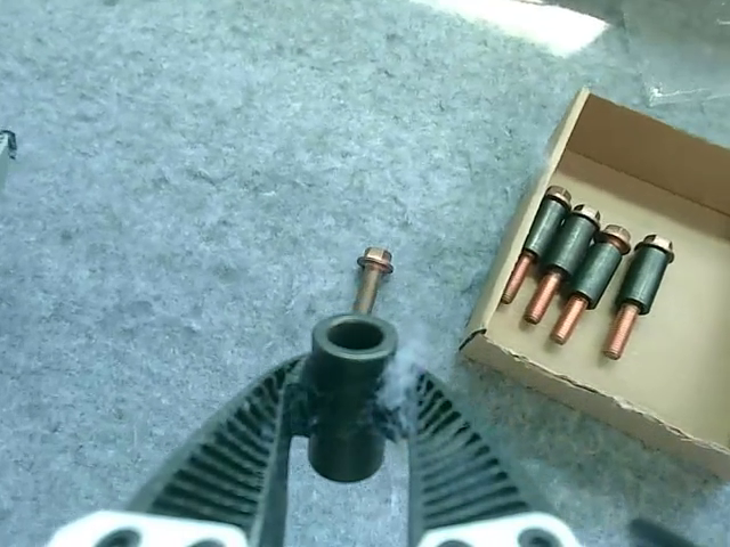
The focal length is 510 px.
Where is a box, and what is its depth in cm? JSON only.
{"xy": [655, 179], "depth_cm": 31.2}
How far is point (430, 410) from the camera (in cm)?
10.6
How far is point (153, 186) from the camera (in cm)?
30.1
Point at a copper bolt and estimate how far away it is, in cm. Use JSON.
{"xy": [624, 319], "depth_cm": 27.5}
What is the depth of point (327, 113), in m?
0.325
